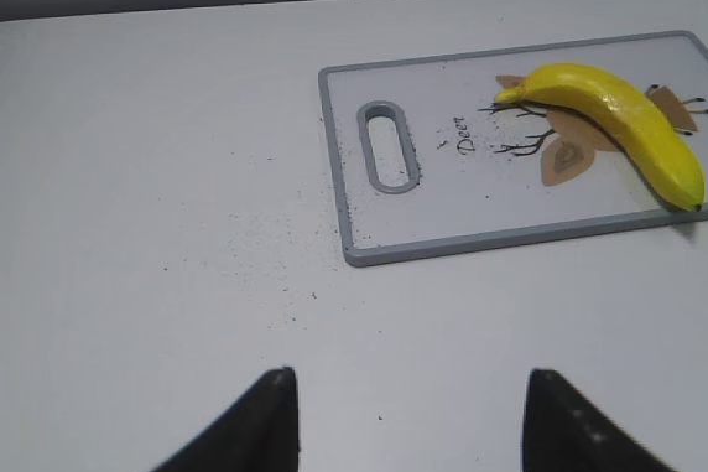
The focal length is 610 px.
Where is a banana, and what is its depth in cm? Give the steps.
Location: (584, 88)
Edges: (531, 74), (704, 175)
Size in the image = sqrt((704 - 531)^2 + (175 - 74)^2) = 200 px
Actual size ≈ 16.3 cm
Depth = focal length * actual size / size in the image = 610 * 16.3 / 200 = 49.7 cm
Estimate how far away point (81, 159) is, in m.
0.491
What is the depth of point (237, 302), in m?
0.407
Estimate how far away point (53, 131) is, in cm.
51.1
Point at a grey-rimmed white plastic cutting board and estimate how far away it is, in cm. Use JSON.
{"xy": [474, 197], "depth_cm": 45.8}
